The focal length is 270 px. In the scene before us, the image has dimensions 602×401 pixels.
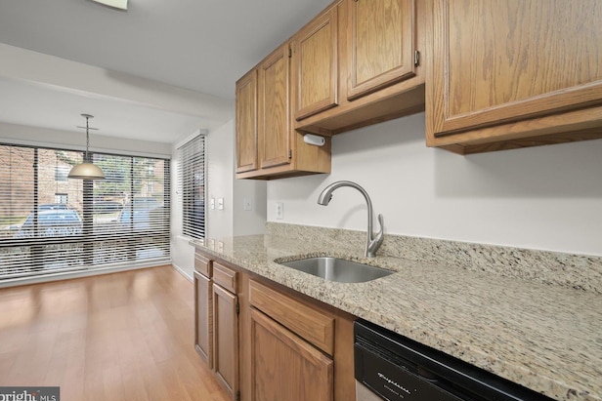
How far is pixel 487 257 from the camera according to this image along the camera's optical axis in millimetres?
1041

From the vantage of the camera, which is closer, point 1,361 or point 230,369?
point 230,369

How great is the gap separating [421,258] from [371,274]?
0.24 meters

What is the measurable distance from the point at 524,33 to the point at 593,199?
57cm

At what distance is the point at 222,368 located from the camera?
164cm

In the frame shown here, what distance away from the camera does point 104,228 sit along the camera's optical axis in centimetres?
459

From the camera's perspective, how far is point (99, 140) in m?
4.51

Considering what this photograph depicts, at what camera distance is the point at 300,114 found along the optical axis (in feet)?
4.94

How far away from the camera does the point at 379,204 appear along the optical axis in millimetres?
1454

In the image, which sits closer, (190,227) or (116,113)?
(116,113)

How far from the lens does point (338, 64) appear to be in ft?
4.20

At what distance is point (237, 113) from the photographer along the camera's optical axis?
2123 millimetres

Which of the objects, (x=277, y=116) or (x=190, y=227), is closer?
(x=277, y=116)

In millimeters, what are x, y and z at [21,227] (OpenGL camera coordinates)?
(-4004, -395, -3956)

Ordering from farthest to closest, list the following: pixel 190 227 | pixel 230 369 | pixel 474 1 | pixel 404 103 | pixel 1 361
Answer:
pixel 190 227
pixel 1 361
pixel 230 369
pixel 404 103
pixel 474 1

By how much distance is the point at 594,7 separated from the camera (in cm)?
62

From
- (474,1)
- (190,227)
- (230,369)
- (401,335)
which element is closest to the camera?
(401,335)

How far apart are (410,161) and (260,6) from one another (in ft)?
3.96

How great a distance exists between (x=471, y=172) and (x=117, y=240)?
17.4 feet

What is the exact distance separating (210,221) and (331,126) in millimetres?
2659

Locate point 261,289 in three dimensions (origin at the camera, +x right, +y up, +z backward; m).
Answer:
(-0.17, -0.39, -1.19)

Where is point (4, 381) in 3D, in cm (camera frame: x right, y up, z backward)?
(-197, -121, -184)

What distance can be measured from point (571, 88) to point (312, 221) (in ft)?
4.76
